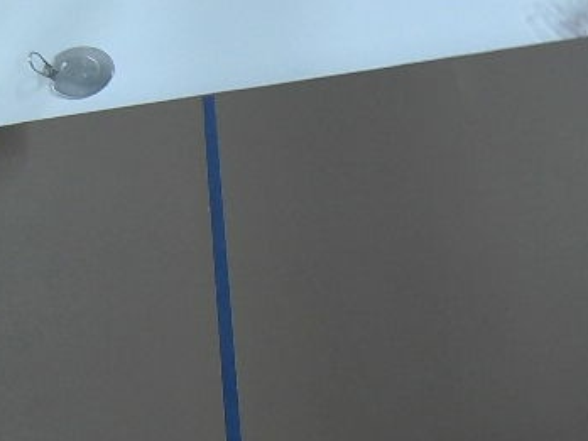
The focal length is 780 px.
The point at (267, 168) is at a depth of 61.9cm.
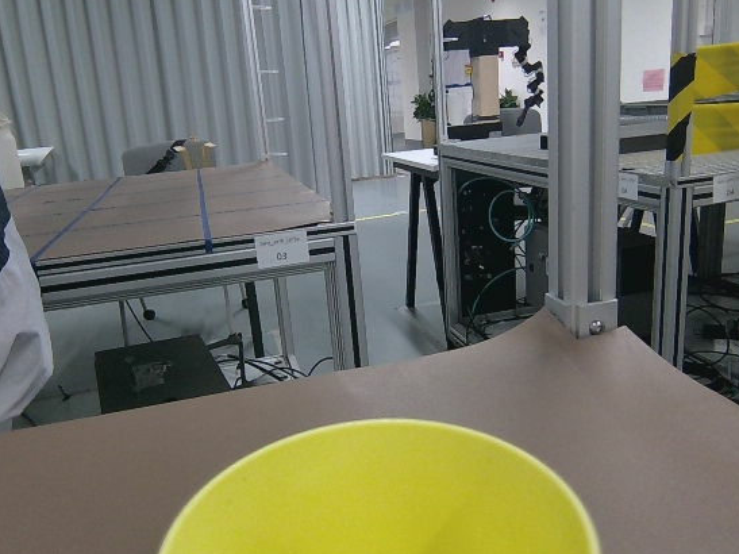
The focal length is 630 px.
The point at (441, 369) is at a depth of 37.9cm.
